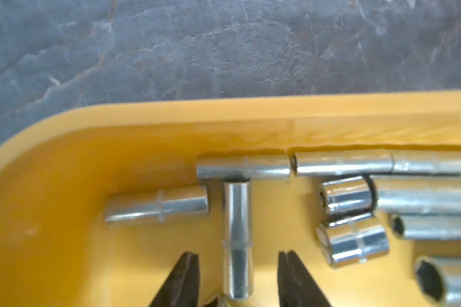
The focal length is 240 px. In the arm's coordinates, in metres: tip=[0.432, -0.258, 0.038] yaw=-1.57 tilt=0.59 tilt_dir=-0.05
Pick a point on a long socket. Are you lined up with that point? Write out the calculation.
Long socket: at (238, 268)
Going straight down, the gripper lands at: (236, 245)
Offset right in the picture ~ 0.001 m
Offset up in the picture ~ -0.009 m
Picture right, in the arm's axes = (cos(yaw), sin(yaw)) = (cos(-1.57), sin(-1.57)) = (0.001, -1.000)
Picture up, in the arm's axes = (-sin(yaw), cos(yaw)) = (1.000, 0.001)
Move = offset right * picture right + offset up * picture up = 0.001 * (0.001, -1.000) + (-0.009) * (1.000, 0.001) = (-0.009, -0.001) m
Target = tip + move = (0.432, -0.258) + (-0.009, -0.001) = (0.423, -0.259) m
Length of the move = sqrt((-0.009)**2 + (-0.001)**2) = 0.009 m
Lined up (within 0.02 m)? 0.009 < 0.02, so yes
